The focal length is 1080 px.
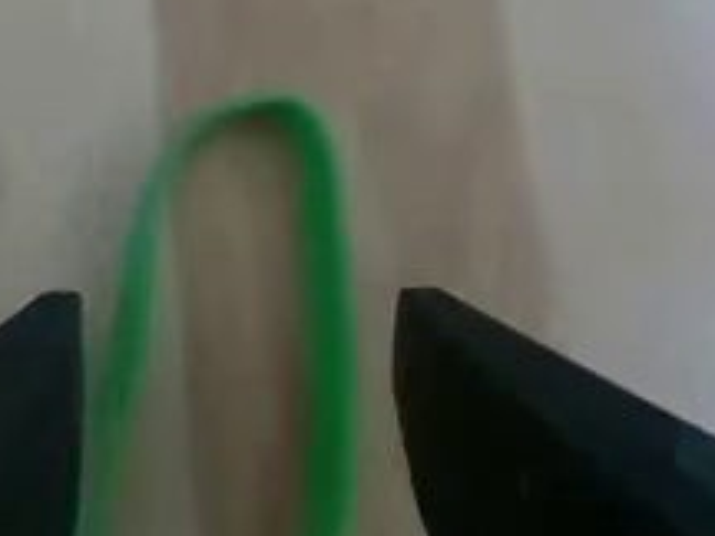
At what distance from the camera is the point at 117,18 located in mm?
129

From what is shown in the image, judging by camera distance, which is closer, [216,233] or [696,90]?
[216,233]

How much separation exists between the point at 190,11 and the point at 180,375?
0.05 meters

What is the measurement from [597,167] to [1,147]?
79mm

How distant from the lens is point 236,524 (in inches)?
4.87

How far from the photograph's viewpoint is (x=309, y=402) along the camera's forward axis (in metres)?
0.13

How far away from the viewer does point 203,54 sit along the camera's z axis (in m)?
0.13

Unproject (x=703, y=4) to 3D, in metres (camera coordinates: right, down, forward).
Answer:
(0.049, -0.038, 0.163)

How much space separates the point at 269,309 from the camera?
0.426 feet

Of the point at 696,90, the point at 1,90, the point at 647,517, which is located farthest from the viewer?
the point at 696,90

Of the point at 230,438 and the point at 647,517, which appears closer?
the point at 647,517

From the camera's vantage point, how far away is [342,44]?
0.459 feet

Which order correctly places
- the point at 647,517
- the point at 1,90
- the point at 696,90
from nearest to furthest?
the point at 647,517
the point at 1,90
the point at 696,90

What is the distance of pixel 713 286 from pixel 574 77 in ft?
0.11

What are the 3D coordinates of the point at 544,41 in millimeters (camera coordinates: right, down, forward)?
(25, -31, 152)

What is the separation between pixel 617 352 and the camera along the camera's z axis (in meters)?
0.15

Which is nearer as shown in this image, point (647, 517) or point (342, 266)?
point (647, 517)

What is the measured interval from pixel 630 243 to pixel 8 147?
82 millimetres

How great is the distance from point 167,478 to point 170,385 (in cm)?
1.0

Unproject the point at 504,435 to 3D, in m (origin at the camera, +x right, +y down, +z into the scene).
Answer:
(0.011, 0.012, 0.087)

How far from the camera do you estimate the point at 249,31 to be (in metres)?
0.14

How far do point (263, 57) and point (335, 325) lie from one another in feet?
0.11

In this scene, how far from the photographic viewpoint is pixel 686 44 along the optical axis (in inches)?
6.33
